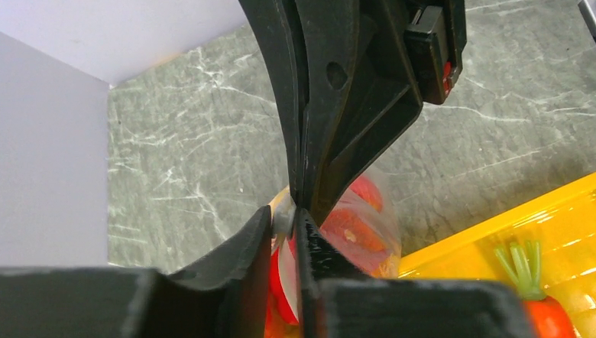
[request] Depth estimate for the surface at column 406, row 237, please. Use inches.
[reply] 14.5 inches
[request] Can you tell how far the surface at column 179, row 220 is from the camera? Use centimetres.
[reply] 49.8 centimetres
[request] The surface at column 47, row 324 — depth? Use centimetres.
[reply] 3.0 centimetres
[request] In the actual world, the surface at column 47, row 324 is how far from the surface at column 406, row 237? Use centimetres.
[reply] 37.2 centimetres
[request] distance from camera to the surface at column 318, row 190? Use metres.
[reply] 0.145 metres
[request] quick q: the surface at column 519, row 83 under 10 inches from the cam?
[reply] no
